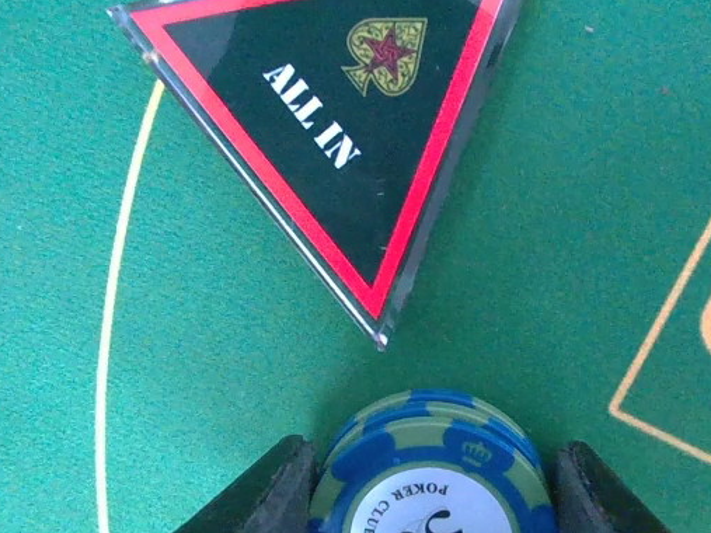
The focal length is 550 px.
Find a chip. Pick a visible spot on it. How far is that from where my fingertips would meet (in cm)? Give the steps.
Where the fingertips would meet: at (437, 470), depth ≈ 9.5 cm
Chip: at (432, 515), depth ≈ 8.4 cm
Forward = object depth − fingertip depth = 8.4 − 9.5 = -1.1 cm
Right of the fingertips ≈ -0.1 cm
Down from the fingertips ≈ 0.3 cm
Total distance = √(forward² + right² + down²) = √((-1.1)² + (-0.1)² + 0.3²) = 1.1 cm
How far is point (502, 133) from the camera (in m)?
0.09
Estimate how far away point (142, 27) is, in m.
0.09
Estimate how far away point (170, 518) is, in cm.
10.4
